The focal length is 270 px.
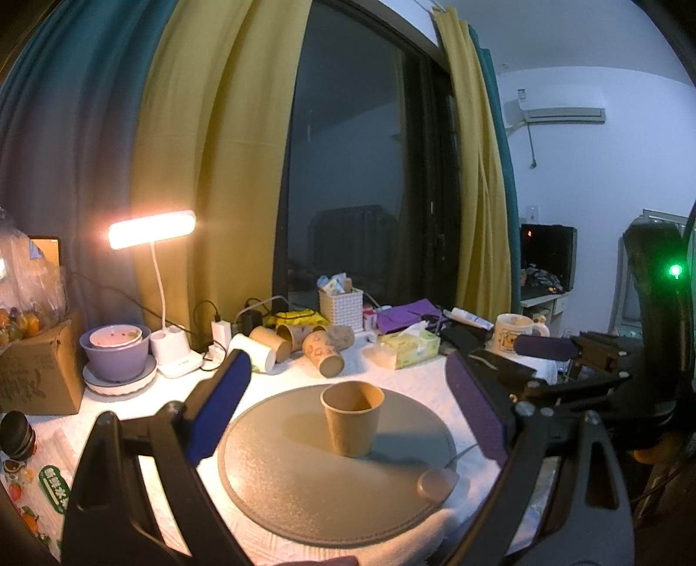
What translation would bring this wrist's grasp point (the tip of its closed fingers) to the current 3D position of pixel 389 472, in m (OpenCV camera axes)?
(0.051, 0.188, 0.121)

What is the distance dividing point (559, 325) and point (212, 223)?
2.09 metres

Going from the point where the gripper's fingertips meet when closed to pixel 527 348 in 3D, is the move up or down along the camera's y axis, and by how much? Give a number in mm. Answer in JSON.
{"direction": "down", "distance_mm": 21}

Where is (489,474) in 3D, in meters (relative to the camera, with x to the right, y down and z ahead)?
(0.172, 0.231, 0.224)

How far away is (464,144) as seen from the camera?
1076 millimetres

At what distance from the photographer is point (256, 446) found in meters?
0.29

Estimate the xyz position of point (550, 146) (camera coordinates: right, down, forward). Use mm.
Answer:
(1664, -1106, 1483)

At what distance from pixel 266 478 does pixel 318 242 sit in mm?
732

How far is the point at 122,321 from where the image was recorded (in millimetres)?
425

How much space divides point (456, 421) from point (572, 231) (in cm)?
173.8

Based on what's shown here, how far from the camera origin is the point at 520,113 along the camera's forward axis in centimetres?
158.7

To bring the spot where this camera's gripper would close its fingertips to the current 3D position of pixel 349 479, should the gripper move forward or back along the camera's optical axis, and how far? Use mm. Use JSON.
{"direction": "forward", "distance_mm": 111}

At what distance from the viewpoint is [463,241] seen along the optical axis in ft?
3.79

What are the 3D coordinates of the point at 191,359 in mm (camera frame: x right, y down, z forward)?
(-331, 166, 486)

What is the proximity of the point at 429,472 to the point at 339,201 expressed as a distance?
0.86 metres

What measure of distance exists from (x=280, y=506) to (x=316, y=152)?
2.992 feet

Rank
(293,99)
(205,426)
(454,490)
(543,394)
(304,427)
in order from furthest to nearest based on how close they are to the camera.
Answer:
(293,99) > (304,427) > (454,490) > (543,394) > (205,426)

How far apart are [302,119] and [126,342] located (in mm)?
800

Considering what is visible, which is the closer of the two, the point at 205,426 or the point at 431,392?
the point at 205,426

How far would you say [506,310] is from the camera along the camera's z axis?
3.685 feet

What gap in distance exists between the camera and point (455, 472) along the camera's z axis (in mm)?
229

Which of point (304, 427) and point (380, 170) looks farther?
point (380, 170)

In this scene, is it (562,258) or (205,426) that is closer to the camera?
(205,426)

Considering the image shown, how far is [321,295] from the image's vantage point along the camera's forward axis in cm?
74.3

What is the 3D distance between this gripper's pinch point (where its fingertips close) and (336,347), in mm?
398

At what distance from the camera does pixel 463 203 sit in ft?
3.72

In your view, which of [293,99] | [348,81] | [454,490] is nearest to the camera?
[454,490]
